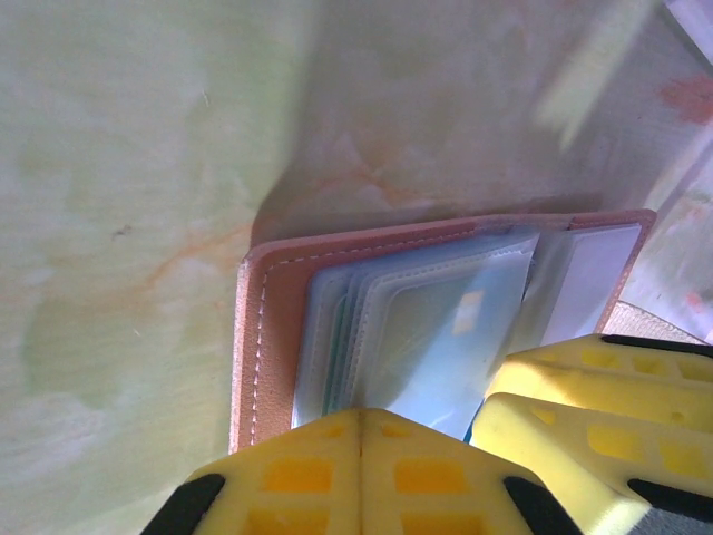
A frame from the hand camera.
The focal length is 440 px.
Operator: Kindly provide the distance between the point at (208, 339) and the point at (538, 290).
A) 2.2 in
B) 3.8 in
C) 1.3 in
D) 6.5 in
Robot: B
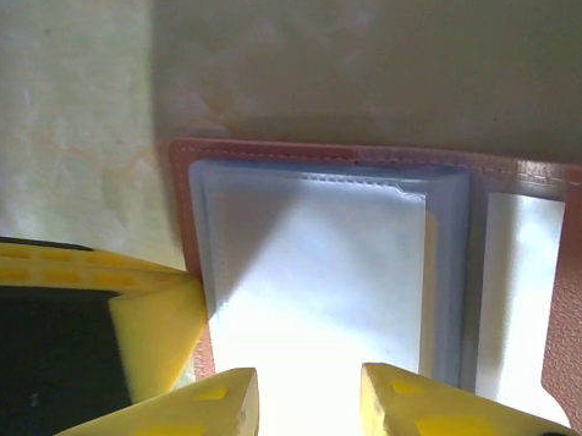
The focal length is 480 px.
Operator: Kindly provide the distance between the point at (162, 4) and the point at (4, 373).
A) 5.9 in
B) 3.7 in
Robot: B
